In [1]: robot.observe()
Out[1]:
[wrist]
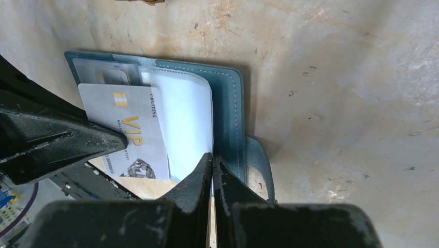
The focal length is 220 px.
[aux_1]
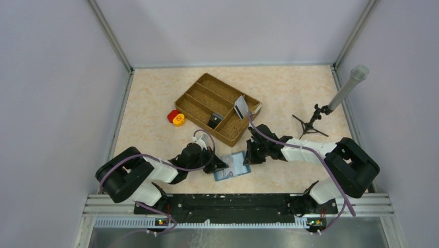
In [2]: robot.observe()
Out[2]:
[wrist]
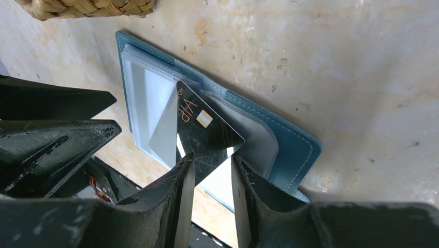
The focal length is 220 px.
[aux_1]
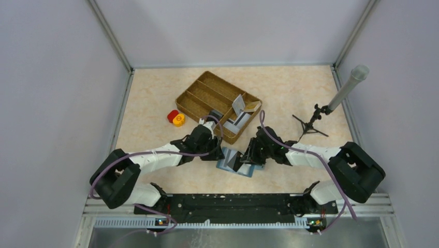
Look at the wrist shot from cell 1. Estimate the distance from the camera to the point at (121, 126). 16.4 cm
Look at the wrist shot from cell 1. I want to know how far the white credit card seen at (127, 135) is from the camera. 16.8 cm
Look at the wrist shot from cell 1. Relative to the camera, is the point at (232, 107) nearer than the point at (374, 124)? No
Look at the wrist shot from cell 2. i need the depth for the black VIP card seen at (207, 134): 14.2 cm
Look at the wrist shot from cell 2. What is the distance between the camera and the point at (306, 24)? 8.9 cm
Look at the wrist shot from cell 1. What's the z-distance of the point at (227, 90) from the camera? 12.3 cm
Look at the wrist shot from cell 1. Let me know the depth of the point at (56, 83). 22.4 cm
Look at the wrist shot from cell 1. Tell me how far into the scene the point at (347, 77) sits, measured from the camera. 9.4 cm
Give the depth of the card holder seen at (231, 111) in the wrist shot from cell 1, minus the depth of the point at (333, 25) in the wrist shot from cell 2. 4.4 cm
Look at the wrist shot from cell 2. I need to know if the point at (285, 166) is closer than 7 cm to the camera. No
